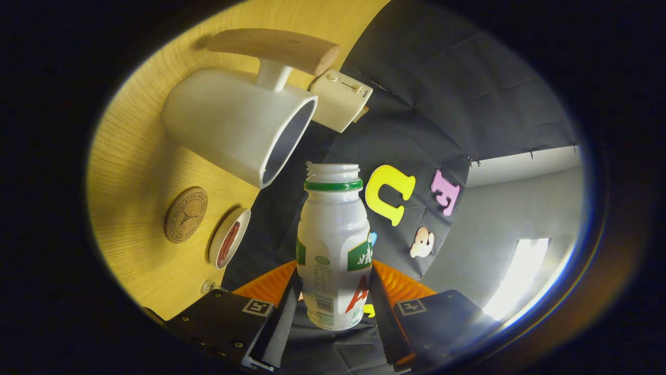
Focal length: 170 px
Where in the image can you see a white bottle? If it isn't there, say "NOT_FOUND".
x=333, y=250
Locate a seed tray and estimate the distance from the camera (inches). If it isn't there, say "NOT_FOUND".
NOT_FOUND
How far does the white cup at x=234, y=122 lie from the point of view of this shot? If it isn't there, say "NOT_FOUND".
The camera is 2.7 inches from the white cup at x=234, y=122.
